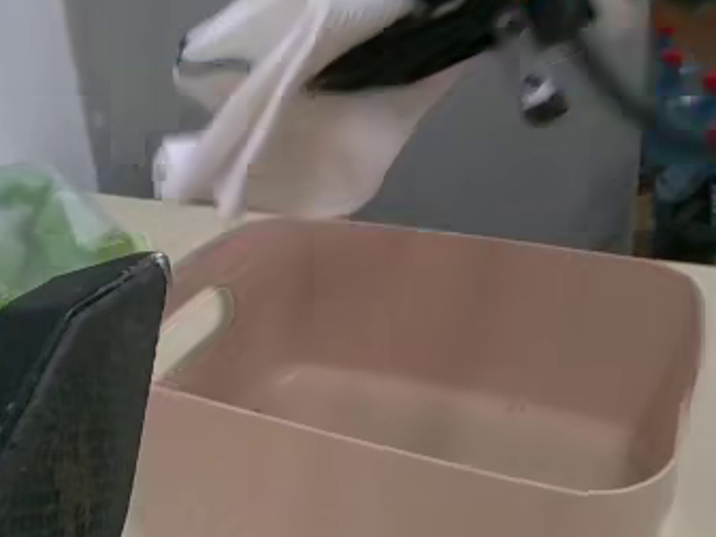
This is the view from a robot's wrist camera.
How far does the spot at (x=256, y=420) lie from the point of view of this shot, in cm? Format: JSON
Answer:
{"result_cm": 30}
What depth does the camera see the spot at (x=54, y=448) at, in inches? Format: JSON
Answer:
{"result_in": 3}
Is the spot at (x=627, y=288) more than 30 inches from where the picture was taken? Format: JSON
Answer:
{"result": false}
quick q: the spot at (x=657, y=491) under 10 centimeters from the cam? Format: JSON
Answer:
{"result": false}
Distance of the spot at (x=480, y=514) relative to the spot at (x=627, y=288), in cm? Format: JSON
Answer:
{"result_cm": 15}
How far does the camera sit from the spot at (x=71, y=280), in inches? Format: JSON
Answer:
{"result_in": 3}
